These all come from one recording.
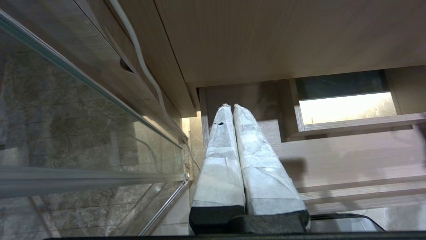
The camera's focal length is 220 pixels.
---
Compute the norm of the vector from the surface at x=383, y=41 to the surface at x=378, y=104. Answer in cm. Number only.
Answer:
38.7
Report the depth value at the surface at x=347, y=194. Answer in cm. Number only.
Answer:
54.8
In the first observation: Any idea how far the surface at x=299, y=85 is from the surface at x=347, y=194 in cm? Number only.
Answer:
33.3
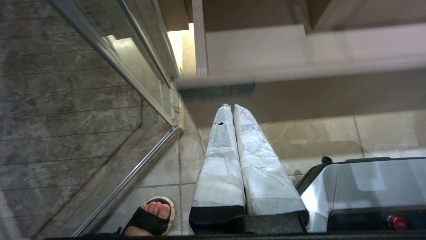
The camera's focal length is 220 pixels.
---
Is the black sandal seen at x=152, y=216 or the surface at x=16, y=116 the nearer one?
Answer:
black sandal seen at x=152, y=216
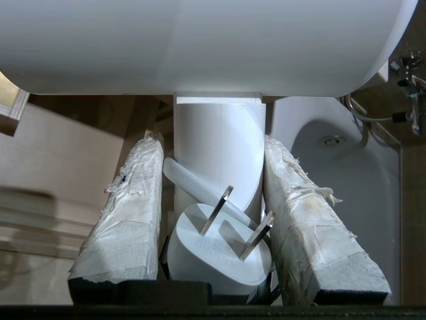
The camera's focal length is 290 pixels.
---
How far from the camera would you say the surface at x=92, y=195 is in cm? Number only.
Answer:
65.7
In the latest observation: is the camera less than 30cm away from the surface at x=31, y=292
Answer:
No
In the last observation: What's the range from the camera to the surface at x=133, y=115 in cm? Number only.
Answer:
75.3
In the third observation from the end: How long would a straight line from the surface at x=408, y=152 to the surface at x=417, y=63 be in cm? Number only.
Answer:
32.3
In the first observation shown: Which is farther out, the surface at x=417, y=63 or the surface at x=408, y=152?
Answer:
surface at x=408, y=152
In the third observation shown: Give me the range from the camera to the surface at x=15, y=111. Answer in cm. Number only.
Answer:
52.8
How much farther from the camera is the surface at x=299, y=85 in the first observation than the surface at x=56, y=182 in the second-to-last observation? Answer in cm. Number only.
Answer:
13.4
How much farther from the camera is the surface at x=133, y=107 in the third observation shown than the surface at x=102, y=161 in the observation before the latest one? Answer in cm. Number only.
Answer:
22.3
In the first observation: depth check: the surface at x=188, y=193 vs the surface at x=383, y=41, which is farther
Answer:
surface at x=188, y=193
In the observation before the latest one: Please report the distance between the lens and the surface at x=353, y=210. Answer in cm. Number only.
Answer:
34.0
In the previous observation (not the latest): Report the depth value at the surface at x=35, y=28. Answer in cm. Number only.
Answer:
64.9
